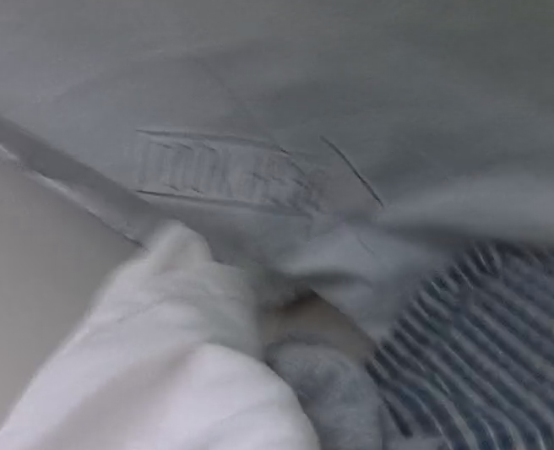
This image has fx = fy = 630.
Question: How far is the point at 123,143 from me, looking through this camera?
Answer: 359 mm

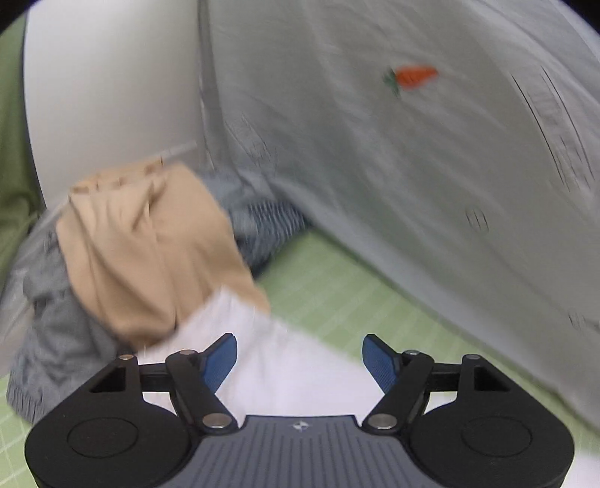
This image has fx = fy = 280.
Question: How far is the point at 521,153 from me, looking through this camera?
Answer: 197 mm

